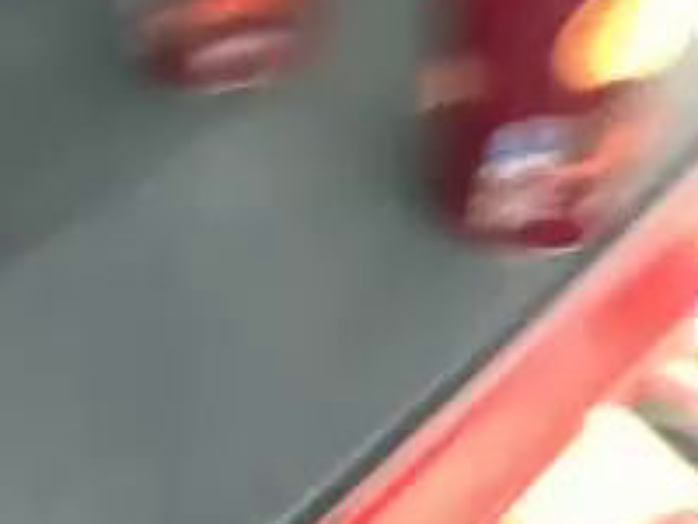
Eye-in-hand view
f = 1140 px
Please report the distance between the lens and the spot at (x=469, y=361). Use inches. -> I'd estimate 12.9 in.
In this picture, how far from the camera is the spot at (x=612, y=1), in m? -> Maybe 0.327 m.
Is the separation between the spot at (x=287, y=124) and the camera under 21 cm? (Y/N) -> N.
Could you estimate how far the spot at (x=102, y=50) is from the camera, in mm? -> It's about 450 mm away.
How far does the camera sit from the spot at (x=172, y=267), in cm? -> Approximately 35.9 cm.
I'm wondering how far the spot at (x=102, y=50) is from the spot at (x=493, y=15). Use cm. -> About 17.8 cm.
